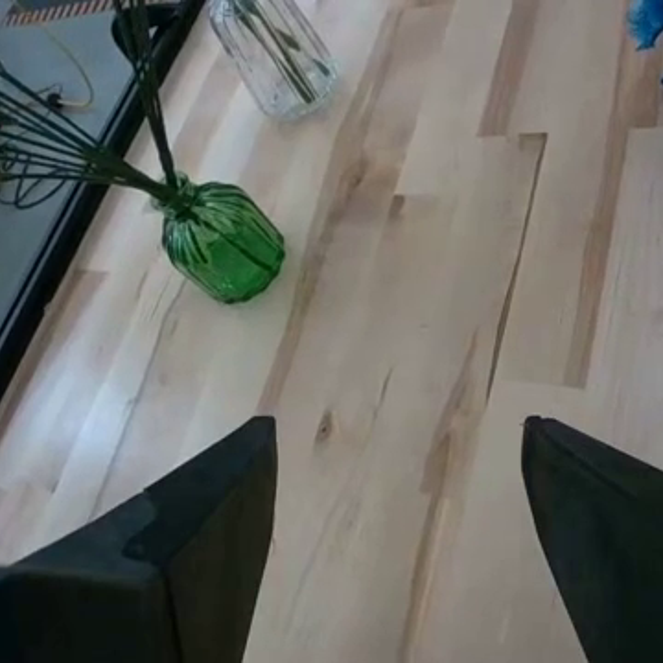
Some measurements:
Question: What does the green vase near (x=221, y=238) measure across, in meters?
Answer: Around 0.08 m.

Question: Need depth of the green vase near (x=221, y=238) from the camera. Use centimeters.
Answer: Around 36 cm.

